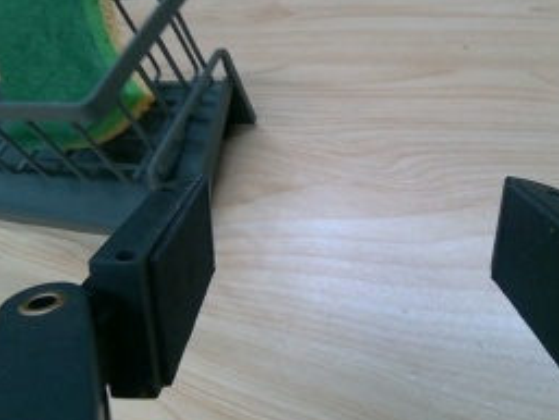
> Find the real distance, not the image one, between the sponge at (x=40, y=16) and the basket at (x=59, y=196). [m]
approximately 0.104 m
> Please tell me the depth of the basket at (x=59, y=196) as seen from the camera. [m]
approximately 0.286 m
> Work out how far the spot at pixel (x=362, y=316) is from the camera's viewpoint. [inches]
approximately 8.3 in
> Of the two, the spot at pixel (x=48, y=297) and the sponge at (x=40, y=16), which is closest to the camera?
the spot at pixel (x=48, y=297)
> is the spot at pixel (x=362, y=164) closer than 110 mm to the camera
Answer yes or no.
no
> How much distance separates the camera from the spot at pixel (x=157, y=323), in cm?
approximately 7.5 cm
